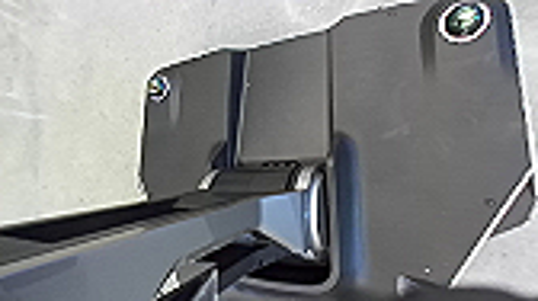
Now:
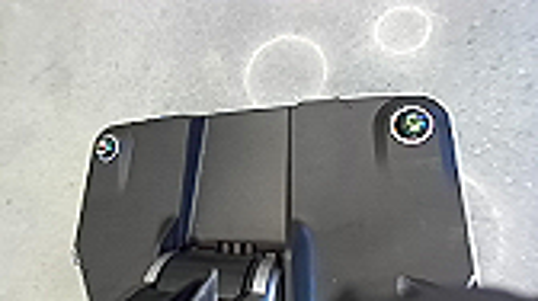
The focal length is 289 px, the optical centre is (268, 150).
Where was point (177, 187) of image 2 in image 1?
[224, 115]
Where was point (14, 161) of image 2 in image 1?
[83, 123]
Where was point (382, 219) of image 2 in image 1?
[429, 122]
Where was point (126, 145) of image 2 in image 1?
[175, 85]
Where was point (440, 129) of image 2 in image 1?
[498, 20]
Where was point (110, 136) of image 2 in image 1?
[160, 77]
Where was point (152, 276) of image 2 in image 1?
[205, 184]
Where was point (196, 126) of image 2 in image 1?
[238, 60]
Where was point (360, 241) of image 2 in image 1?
[405, 146]
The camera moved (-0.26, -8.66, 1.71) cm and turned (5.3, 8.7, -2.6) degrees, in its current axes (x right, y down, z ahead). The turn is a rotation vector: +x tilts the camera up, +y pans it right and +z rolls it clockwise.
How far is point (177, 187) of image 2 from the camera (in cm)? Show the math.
Match in image 1: (224, 115)
Lens distortion: small
Without the rotation = (224, 115) rotated by (-5.3, -8.7, 2.6) degrees = (179, 138)
Shift in y = 138 − 187 = -49 px
Pixels from centre = 138 − 150 = -12 px
Depth = (focal length × move down − pixels from centre × move ahead) ÷ shift = (289 × (-8.66) − (-12) × 1.71) ÷ (-49) = (-2502.74 − (-20.52)) ÷ (-49) = -2482.22 ÷ (-49) = 50.7 cm
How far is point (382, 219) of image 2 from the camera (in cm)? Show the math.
Match in image 1: (429, 122)
Lens distortion: small
Without the rotation = (429, 122) rotated by (-5.3, -8.7, 2.6) degrees = (376, 156)
Shift in y = 156 − 219 = -63 px
Pixels from centre = 156 − 150 = 6 px
Depth = (focal length × move down − pixels from centre × move ahead) ÷ shift = (289 × (-8.66) − 6 × 1.71) ÷ (-63) = (-2502.74 − 10.26) ÷ (-63) = -2513 ÷ (-63) = 39.9 cm
